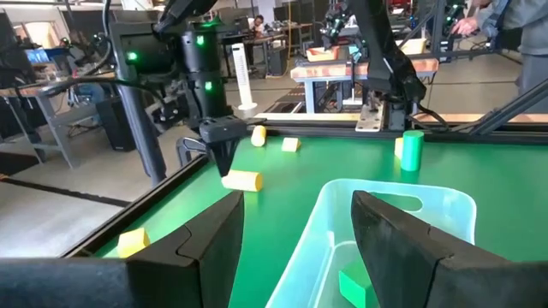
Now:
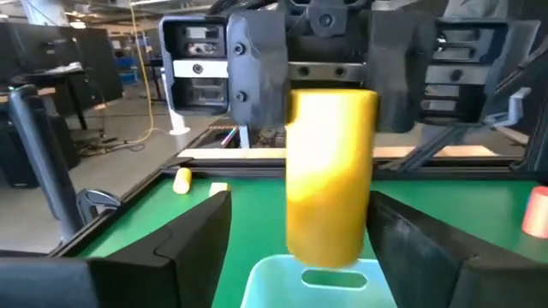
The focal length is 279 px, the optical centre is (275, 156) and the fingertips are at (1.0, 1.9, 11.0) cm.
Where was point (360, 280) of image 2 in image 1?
[416, 203]
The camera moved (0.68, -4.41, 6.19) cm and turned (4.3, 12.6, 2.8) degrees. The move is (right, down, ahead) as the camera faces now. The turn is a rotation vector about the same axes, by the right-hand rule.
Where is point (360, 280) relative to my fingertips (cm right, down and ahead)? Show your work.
Same point in image 1: (416, 203)
Lens distortion: small
Corrected for the turn = (416, 203) rotated by (-4.3, -12.6, -2.8) degrees = (349, 215)
Disparity in y = 215 - 280 = -65 px
Pixels from centre = 215 - 156 = 59 px
Depth = (focal length * move down - pixels from centre * move ahead) / disparity = (279 * (-4.41) - 59 * 6.19) / (-65) = (-1230.39 - 365.21) / (-65) = -1595.6 / (-65) = 24.5 cm
Right of the camera: about 7.5 cm
Down from the camera: about 11.1 cm
From the fingertips = (right, down, depth) - fingertips = (7.5, 11.1, 24.5) - (1.0, 1.9, 11.0) = (6.5, 9.2, 13.5) cm
If I closed now, would that point be between the fingertips? no
